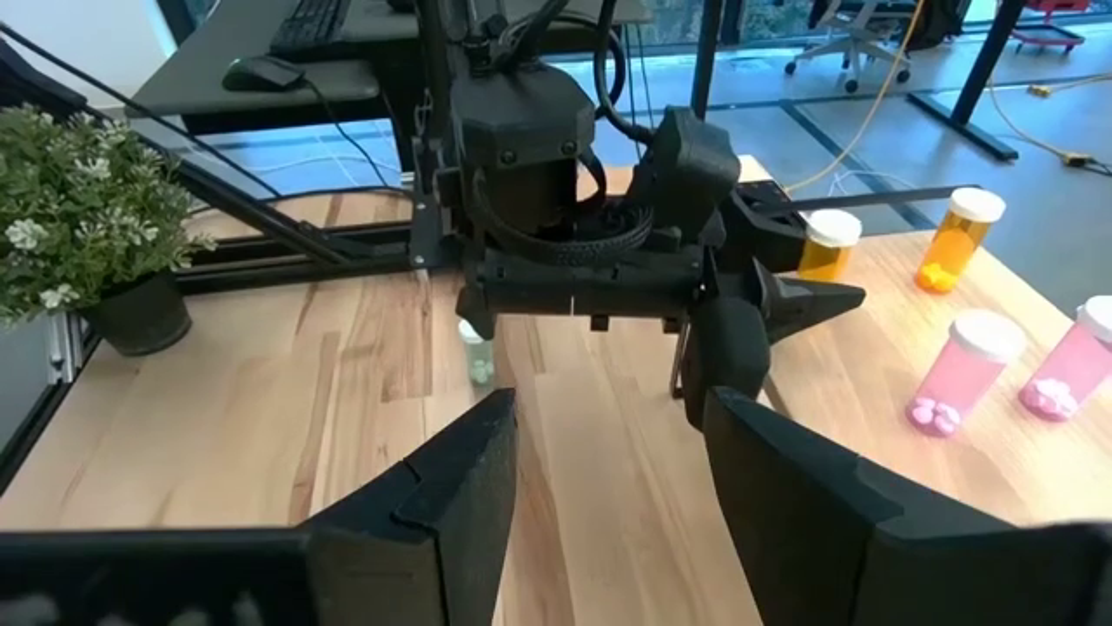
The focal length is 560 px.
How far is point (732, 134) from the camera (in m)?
2.759
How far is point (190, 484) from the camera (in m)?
0.424
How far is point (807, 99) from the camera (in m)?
3.084
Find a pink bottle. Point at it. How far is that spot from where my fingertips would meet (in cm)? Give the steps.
Where the fingertips would meet: pixel (622, 408), depth: about 10.9 cm
Pink bottle: pixel (986, 341), depth: about 23.5 cm
Ahead = object depth - fingertip depth = 23.5 - 10.9 = 12.6 cm
Right of the fingertips: about 16.6 cm
Down from the fingertips: about -0.6 cm
Straight-line distance = sqrt(ahead^2 + right^2 + down^2) = sqrt(12.6^2 + 16.6^2 + (-0.6)^2) = 20.8 cm
